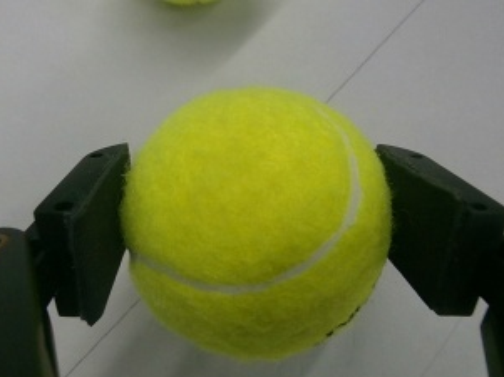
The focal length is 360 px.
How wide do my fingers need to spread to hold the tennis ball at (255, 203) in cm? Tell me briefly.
6.5 cm or so.
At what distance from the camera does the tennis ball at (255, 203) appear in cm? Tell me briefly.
7.6 cm, roughly.
